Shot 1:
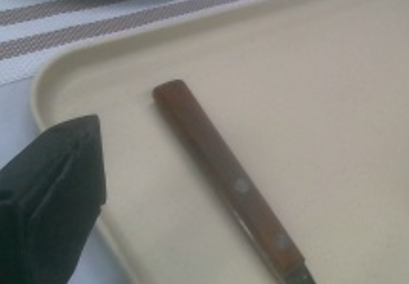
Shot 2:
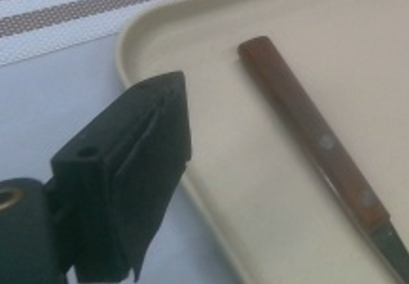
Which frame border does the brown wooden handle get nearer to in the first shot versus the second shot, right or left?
Left.

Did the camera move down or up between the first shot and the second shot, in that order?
Down.

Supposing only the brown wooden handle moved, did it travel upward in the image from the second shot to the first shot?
No.

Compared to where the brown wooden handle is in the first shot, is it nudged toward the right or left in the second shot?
Right.

